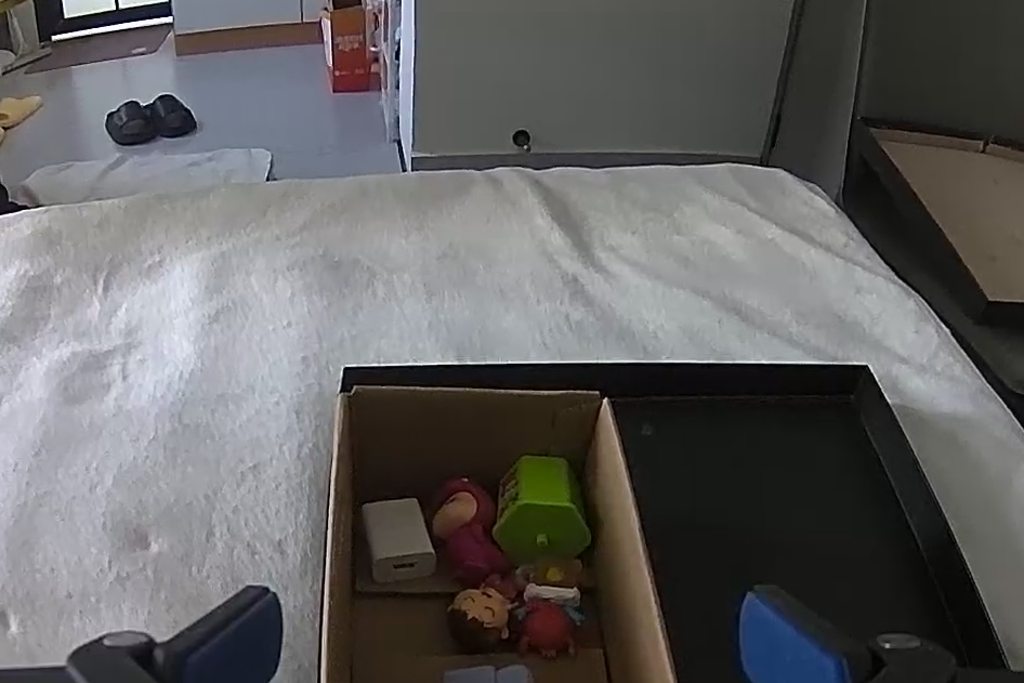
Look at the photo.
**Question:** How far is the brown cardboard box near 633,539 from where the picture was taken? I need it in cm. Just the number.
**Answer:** 38.6

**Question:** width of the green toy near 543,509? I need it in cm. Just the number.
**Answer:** 4.8

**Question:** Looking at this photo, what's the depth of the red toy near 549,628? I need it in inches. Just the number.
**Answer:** 16.3

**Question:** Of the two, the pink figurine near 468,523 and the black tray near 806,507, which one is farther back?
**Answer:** black tray

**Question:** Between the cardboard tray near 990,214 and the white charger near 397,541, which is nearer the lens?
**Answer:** white charger

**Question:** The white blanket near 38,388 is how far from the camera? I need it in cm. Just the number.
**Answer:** 57.0

